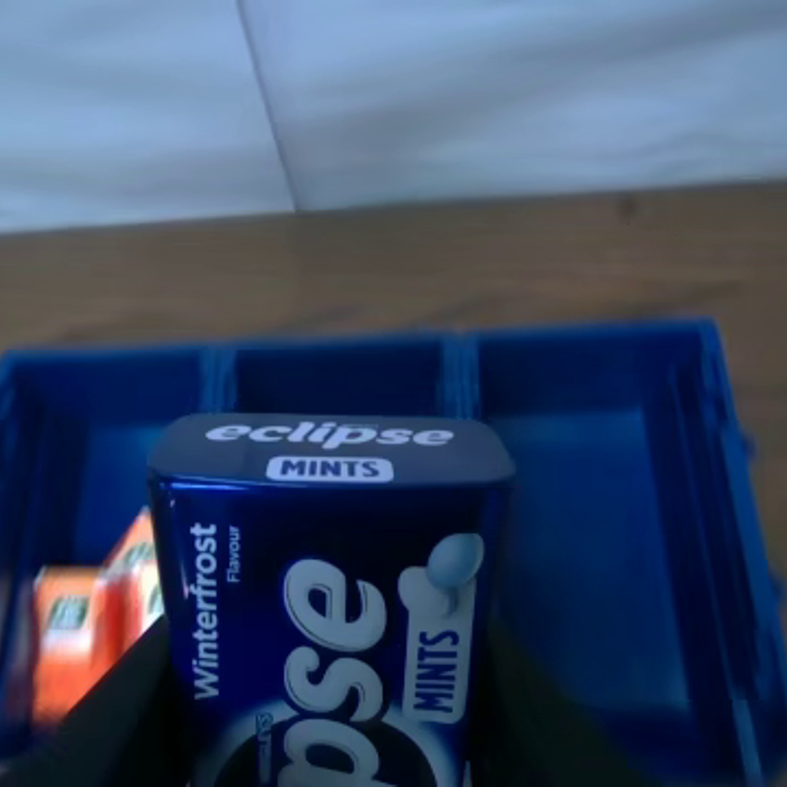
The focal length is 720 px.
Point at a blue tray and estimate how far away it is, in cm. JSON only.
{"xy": [637, 589], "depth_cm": 31.4}
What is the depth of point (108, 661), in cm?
29.8
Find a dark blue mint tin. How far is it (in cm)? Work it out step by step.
Pixel: (331, 514)
Opposite edges: (167, 600), (484, 600)
Size in pixels = 484 - 167 = 317 px
Physical size ≈ 2.9 cm
Distance = focal length * physical size / size in pixels = 720 * 2.9 / 317 = 6.6 cm
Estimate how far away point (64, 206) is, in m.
0.412
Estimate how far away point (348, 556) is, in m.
0.063
